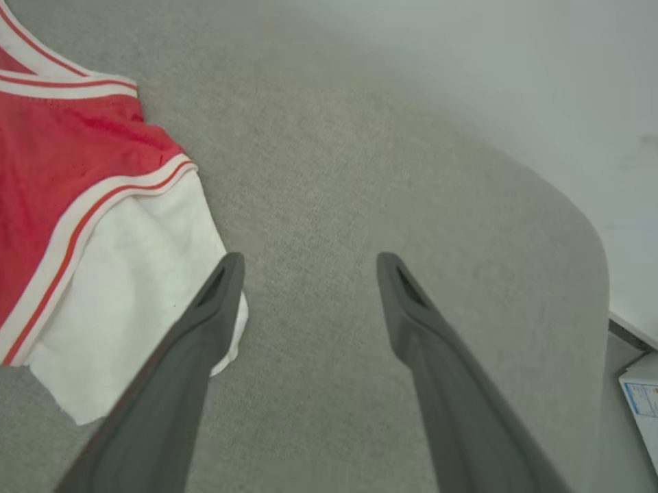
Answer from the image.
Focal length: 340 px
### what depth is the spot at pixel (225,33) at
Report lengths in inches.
10.8

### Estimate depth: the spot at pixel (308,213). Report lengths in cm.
24.4

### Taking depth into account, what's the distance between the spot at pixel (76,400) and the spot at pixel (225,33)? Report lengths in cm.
29.0

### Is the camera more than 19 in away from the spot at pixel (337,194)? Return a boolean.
False

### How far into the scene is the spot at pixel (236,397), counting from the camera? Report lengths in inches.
7.8

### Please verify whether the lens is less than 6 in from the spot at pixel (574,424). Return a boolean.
False

